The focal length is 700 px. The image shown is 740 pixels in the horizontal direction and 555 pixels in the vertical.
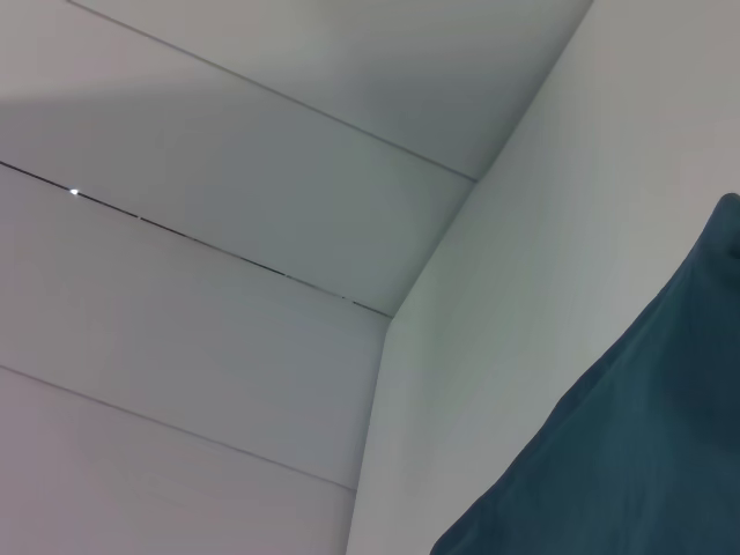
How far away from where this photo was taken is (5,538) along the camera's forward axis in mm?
918

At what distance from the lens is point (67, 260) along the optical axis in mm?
1200

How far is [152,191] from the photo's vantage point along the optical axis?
1.236m

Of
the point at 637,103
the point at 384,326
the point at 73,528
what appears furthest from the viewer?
the point at 384,326

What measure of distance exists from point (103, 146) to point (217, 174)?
0.193 meters

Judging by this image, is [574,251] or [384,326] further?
[384,326]

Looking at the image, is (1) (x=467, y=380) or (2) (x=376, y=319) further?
(2) (x=376, y=319)

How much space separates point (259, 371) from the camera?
1.205m

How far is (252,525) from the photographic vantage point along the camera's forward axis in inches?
40.85

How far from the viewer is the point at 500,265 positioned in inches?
34.05

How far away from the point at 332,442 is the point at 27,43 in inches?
30.85

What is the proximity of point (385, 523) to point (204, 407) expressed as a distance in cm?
37.8

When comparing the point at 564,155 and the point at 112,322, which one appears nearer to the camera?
the point at 564,155

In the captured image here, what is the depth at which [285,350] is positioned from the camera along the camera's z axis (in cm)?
125.1

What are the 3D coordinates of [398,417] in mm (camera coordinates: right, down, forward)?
(31, 207, 1055)

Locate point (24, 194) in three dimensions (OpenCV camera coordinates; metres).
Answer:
(-0.624, -0.152, 1.251)

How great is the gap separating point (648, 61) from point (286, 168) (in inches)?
25.19

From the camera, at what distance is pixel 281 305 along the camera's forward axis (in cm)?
131.0

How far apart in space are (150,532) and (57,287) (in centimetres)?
44.0

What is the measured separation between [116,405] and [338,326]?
0.424 meters

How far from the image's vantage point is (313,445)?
1156mm

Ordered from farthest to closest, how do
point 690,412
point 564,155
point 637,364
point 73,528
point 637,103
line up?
point 73,528 → point 564,155 → point 637,103 → point 637,364 → point 690,412

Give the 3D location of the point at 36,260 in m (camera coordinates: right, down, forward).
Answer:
(-0.569, -0.034, 1.180)
